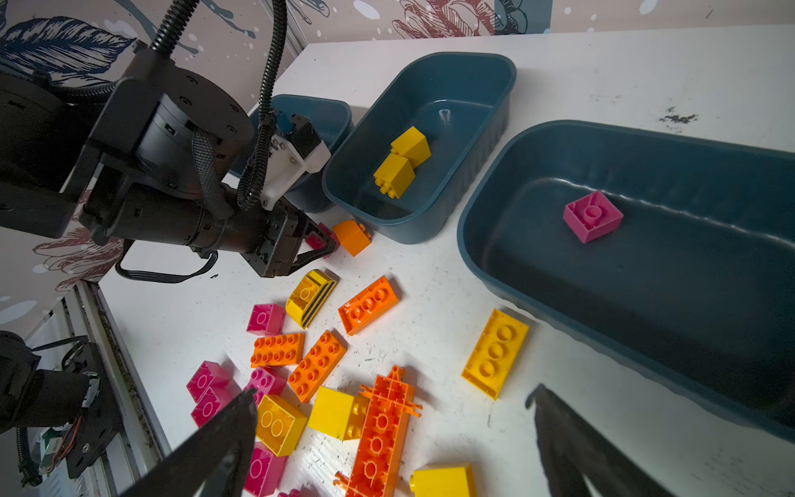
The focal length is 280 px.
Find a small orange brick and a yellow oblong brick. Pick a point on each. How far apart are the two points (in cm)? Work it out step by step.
Small orange brick: at (352, 236), depth ≈ 33.3 cm
Yellow oblong brick: at (495, 352), depth ≈ 23.8 cm
Offset in the image plane ≈ 16.7 cm
Depth offset = 33.3 − 23.8 = 9.5 cm
Total distance = √(offset in the image plane² + depth offset²) = √(16.7² + 9.5²) = 19.2 cm
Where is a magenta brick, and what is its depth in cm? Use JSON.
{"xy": [593, 216], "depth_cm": 25.6}
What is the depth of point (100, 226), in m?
0.192
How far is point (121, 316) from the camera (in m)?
0.479
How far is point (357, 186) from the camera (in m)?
0.393
